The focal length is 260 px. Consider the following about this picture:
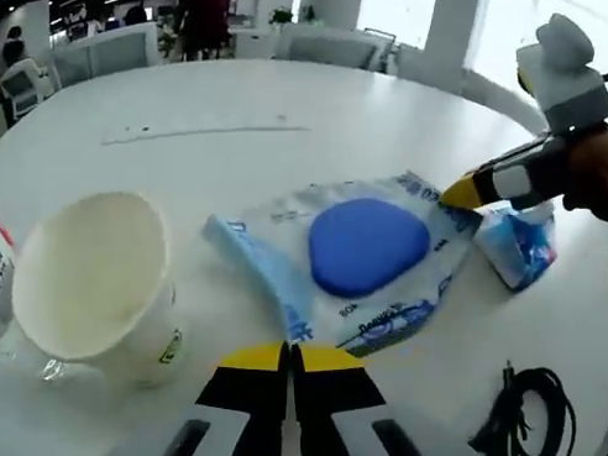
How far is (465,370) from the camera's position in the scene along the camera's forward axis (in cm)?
13.4

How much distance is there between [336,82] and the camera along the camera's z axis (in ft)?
1.637

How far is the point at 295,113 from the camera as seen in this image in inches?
14.18

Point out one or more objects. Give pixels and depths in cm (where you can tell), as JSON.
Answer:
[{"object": "round blue lid", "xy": [367, 245], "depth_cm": 18.4}, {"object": "paper cup", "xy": [99, 291]}, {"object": "small blue tissue pack", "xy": [520, 247], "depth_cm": 18.7}, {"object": "coiled black cable", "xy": [528, 424]}, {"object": "white table", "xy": [229, 171], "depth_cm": 25.2}]

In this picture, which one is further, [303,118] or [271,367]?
[303,118]

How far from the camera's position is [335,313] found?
152mm

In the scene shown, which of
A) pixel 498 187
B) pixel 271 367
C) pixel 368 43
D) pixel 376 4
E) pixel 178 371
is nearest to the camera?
pixel 271 367

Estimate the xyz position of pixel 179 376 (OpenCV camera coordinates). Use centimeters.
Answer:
(-7.3, 8.8, 12.4)

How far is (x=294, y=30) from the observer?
734 millimetres

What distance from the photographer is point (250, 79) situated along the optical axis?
472 millimetres

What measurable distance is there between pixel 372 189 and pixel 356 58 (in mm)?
890

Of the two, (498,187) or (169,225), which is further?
(169,225)

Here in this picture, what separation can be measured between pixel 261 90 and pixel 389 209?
34.7cm

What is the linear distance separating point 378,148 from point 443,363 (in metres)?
0.254

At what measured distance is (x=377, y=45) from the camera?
2.716 feet

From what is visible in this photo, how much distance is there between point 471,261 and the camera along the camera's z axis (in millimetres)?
197

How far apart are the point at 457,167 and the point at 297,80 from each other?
1.187 feet

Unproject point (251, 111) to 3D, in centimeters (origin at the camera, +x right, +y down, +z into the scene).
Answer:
(-7.8, -17.0, 35.4)
